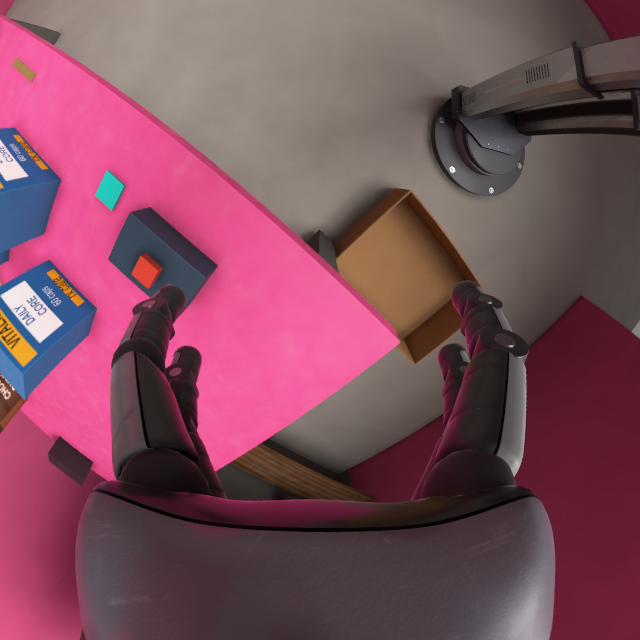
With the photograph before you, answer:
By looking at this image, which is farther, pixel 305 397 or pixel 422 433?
pixel 422 433

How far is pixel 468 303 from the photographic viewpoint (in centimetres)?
10.3

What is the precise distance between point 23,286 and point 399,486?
6.463 feet

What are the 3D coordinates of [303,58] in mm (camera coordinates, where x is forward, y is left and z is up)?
(761, 66, 1047)

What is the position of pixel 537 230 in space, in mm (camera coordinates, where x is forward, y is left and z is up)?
(1076, -1125, 463)

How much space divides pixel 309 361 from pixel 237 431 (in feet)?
0.88

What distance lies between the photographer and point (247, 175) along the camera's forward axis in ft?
3.31

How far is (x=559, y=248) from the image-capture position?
1110 mm

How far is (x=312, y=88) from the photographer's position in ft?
2.73

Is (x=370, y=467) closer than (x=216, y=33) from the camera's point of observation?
No

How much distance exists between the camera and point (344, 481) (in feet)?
6.12

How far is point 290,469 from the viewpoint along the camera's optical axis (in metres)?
1.38

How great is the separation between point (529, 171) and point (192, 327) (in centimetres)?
151.7

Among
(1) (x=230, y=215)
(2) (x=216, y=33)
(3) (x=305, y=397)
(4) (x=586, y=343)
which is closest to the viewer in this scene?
(1) (x=230, y=215)

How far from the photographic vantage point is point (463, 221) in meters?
1.09

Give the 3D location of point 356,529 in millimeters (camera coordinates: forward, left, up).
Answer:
(27, -4, -25)

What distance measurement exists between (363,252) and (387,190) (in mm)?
288

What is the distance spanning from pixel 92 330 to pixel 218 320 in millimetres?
317

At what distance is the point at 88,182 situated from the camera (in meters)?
0.32

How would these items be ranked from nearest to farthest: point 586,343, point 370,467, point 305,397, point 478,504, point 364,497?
point 478,504 < point 305,397 < point 586,343 < point 364,497 < point 370,467

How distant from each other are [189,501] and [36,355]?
1.610 feet

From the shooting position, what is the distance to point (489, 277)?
1.21 meters

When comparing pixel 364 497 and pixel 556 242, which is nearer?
pixel 556 242
